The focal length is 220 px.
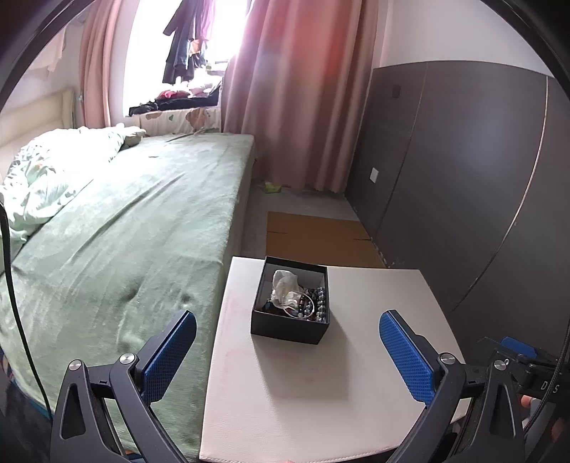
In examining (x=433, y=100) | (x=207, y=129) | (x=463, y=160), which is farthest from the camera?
(x=207, y=129)

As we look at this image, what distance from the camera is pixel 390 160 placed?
111.0 cm

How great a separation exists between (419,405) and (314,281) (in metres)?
0.276

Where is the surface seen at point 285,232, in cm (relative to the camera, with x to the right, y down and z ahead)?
(-0.8, -8.6, 127.2)

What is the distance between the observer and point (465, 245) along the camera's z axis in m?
0.600

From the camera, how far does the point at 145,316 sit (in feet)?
0.914

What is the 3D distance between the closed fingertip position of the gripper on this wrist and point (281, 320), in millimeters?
147

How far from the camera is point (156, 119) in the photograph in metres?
1.313

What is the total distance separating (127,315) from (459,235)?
982mm

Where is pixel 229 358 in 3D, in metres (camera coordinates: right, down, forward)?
(-0.076, 0.148, 0.259)

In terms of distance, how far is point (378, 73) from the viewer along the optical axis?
1104 millimetres

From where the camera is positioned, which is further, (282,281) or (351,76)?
(351,76)

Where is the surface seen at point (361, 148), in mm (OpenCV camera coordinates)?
(574, -762, 1500)

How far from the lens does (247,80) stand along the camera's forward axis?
1.186m

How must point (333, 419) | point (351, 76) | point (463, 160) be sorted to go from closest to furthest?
point (333, 419), point (463, 160), point (351, 76)

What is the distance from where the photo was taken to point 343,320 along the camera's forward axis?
1.114 feet

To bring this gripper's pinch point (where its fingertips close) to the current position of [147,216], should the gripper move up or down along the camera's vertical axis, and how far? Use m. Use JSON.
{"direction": "up", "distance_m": 0.118}

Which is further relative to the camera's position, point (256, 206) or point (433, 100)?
point (256, 206)

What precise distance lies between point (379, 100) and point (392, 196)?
730mm

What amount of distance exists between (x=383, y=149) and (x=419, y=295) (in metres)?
1.109

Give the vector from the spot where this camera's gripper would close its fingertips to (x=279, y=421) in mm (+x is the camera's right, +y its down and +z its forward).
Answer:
(-8, 171, 70)

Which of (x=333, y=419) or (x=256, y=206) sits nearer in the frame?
(x=333, y=419)

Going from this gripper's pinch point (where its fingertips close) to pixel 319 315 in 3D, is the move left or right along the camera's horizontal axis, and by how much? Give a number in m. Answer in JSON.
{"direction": "right", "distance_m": 0.046}

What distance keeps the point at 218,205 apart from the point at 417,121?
102.9 centimetres

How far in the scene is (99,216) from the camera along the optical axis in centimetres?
46.3

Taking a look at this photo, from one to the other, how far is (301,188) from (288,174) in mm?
150

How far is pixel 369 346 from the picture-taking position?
0.990 feet
